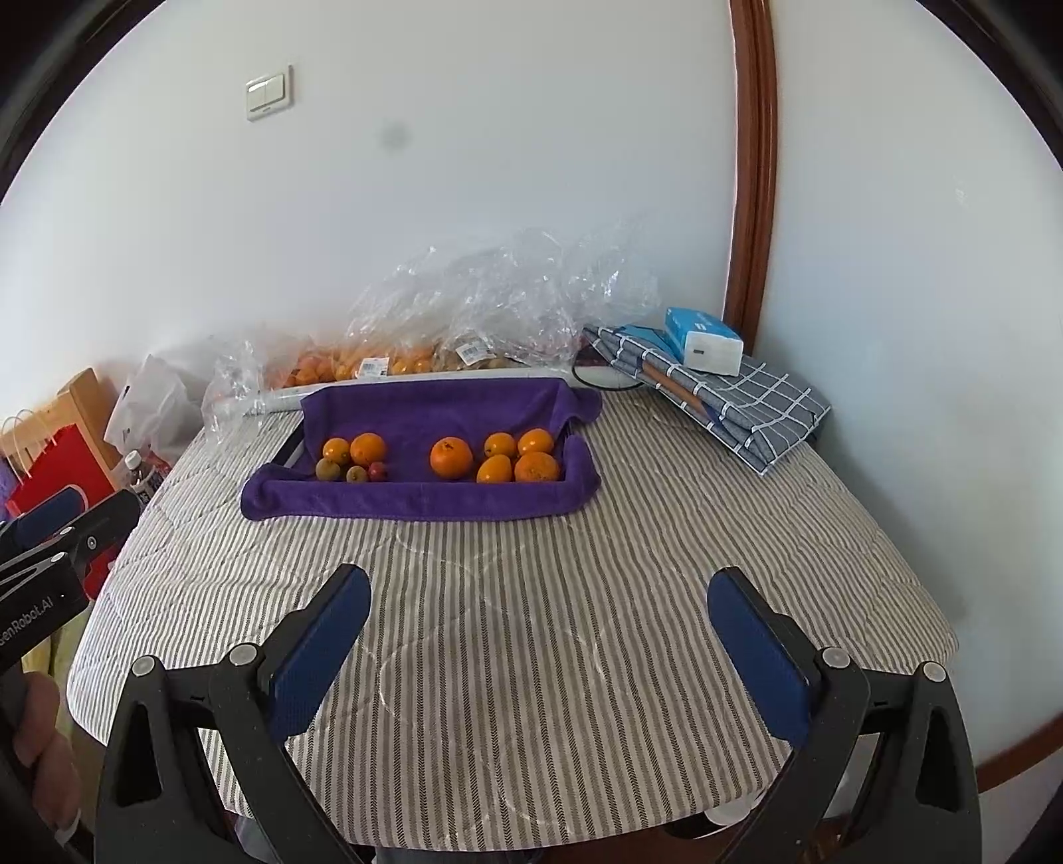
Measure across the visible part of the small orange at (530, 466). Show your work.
Physical size ≈ 4.0 cm
Edges: (515, 466), (559, 466)
Size in the image = 559 - 515 = 44 px
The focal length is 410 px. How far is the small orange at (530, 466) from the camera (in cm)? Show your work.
Depth = focal length * physical size / size in the image = 410 * 4.0 / 44 = 37.3 cm
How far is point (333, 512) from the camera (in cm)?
36.3
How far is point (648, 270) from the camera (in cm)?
64.6
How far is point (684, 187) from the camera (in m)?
0.560
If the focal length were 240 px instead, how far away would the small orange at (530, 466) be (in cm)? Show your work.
Depth = focal length * physical size / size in the image = 240 * 4.0 / 44 = 21.8 cm
